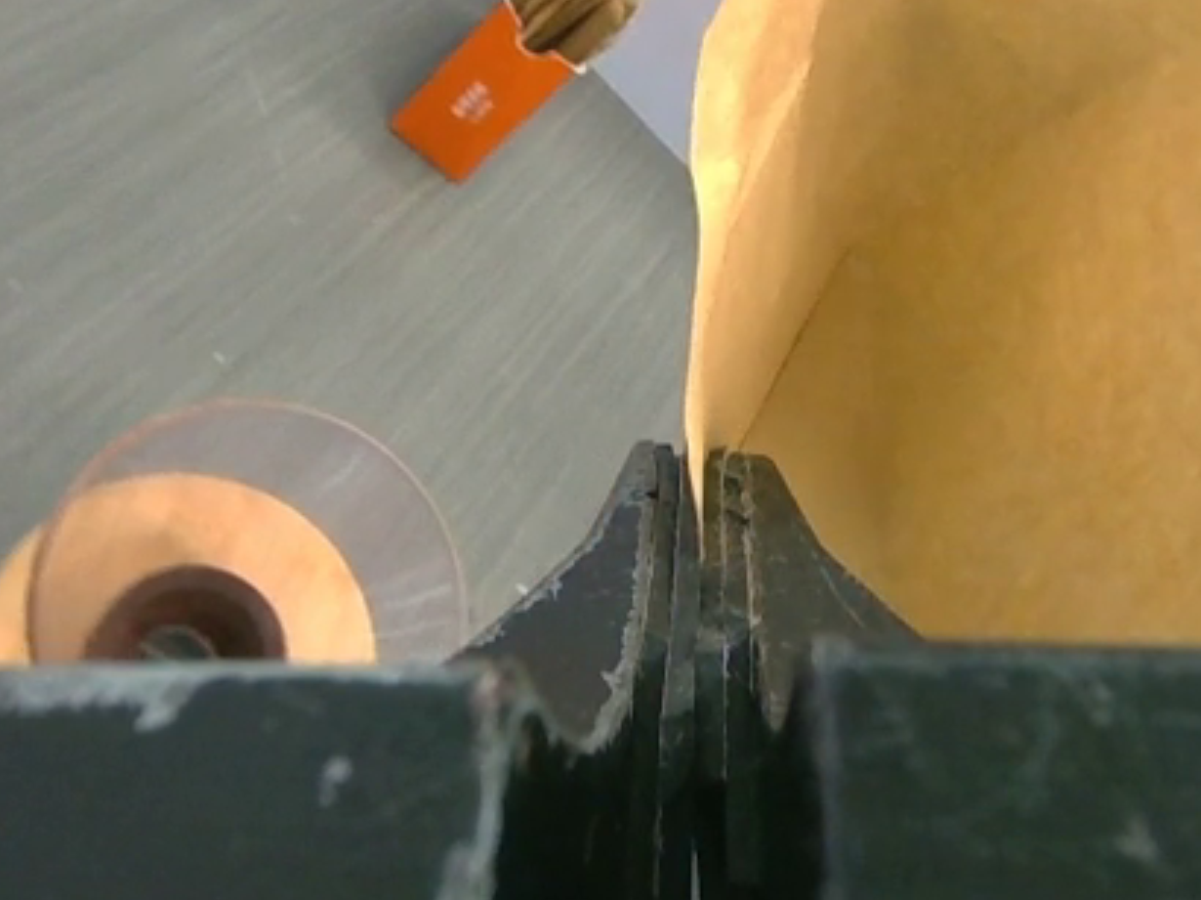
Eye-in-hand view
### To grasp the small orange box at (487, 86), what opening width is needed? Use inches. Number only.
2.1

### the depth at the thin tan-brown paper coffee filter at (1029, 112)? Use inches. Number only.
5.5

